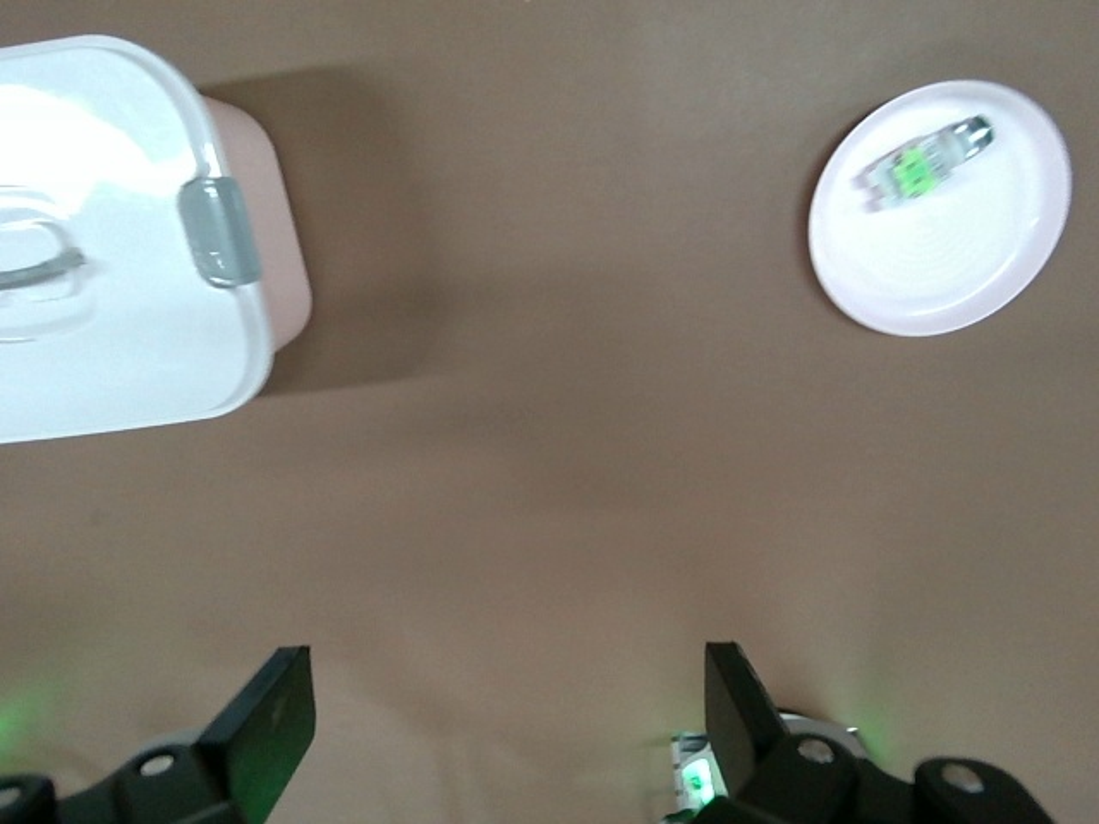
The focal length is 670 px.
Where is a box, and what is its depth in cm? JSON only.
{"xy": [105, 224], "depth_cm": 42.0}
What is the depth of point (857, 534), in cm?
61.3
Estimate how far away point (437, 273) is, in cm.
56.6
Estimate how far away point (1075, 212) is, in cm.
50.3
